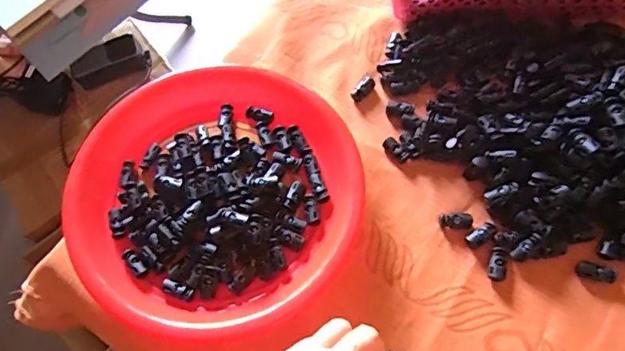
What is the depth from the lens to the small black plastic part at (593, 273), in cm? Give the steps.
Edges: (575, 266), (617, 277)
Real size parallel to the image plane ≈ 3.6 cm
Size in pixels = sqrt((617 - 575)^2 + (277 - 266)^2) = 43 px
Focal length ≈ 490 px
Depth = focal length * real size / size in pixels = 490 * 3.6 / 43 = 41.0 cm
